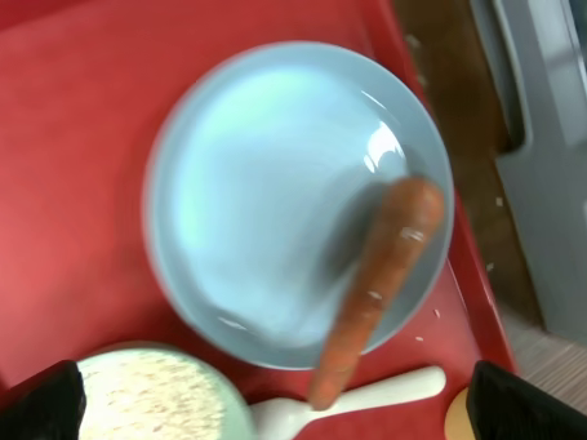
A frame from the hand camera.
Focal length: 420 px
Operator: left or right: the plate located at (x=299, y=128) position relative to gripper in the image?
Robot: Right
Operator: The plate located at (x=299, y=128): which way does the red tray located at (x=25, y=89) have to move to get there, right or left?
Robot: Right
